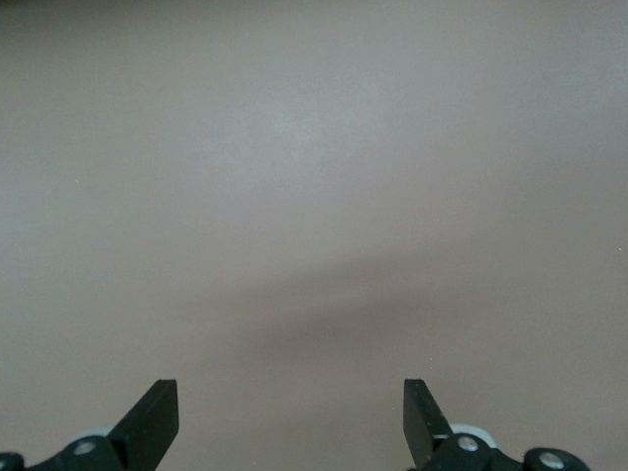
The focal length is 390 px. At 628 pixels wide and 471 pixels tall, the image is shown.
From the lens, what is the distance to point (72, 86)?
56.5 centimetres

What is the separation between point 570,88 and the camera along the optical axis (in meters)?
0.561

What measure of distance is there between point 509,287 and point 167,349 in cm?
55.1

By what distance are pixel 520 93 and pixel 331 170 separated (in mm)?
301

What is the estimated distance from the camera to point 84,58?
0.561 metres

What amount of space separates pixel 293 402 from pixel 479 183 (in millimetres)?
453

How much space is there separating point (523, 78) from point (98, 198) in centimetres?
66.0

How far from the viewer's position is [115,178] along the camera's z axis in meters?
0.581

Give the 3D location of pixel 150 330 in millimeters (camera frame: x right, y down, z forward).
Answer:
(-261, 152, 608)

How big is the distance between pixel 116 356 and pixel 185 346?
0.115 meters

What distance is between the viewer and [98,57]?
0.560 metres

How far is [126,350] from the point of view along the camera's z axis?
612mm

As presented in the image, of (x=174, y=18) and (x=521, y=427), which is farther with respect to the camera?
(x=521, y=427)

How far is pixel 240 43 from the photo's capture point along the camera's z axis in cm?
55.7

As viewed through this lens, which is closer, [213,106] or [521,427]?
[213,106]

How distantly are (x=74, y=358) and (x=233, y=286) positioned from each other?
0.942 feet

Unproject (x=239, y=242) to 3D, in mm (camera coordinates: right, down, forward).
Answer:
(-115, 12, 591)

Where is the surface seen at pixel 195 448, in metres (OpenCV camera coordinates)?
(-0.197, 0.356, 0.630)

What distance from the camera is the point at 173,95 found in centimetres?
56.6

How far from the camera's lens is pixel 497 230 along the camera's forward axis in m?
0.586
